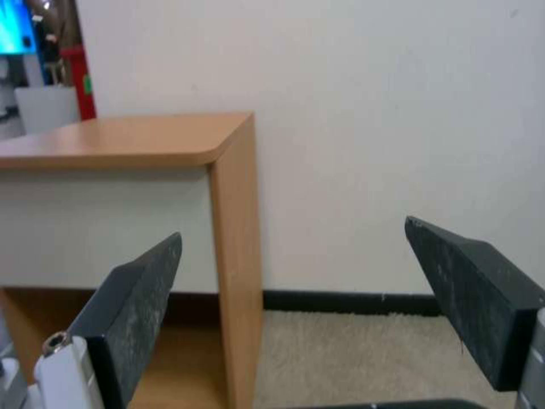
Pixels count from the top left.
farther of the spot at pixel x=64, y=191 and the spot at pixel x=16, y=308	The spot at pixel x=16, y=308.
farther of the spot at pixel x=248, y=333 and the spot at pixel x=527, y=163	The spot at pixel x=527, y=163.
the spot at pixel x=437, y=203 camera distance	71.2 cm.
